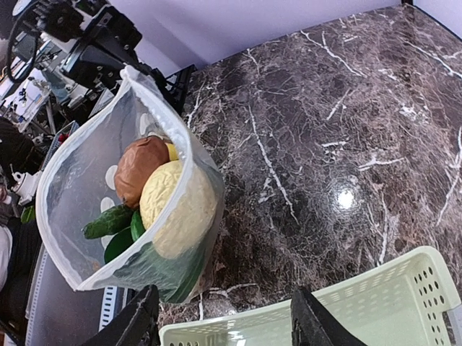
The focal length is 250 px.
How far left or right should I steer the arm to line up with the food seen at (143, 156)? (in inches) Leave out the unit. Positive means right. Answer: -2.9
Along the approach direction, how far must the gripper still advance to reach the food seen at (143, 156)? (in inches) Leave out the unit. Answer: 5.4
